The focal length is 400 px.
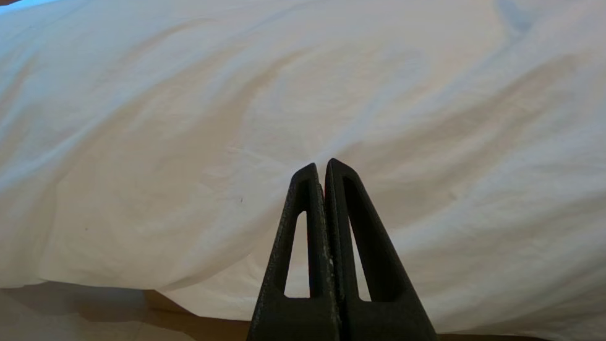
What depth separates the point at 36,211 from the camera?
50.6 cm

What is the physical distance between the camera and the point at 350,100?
44.2cm

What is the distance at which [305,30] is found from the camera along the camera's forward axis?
19.25 inches

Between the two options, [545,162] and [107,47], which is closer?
[545,162]

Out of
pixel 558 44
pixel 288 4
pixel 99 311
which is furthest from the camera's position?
pixel 99 311

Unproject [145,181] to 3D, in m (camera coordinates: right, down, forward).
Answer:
(-0.190, 0.012, 0.474)

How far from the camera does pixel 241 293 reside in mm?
497

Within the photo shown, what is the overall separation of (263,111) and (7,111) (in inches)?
13.73

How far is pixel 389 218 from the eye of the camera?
0.42 m

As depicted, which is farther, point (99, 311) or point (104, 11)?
point (99, 311)

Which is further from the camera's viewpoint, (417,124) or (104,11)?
(104,11)

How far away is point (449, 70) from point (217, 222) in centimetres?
30.9

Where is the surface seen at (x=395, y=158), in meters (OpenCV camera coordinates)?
(0.095, -0.012, 0.417)

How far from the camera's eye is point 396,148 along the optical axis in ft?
1.37

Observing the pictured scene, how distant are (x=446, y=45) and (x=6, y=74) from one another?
562 millimetres

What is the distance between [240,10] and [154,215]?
292 millimetres

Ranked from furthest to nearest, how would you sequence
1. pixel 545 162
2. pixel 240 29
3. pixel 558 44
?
1. pixel 240 29
2. pixel 558 44
3. pixel 545 162

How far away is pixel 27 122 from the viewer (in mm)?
500

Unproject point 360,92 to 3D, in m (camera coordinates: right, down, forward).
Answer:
(0.062, -0.085, 0.444)

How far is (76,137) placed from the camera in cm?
47.5

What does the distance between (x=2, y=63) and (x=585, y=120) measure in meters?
0.70

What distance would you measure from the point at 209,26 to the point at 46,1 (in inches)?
11.61

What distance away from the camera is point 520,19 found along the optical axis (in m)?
0.49
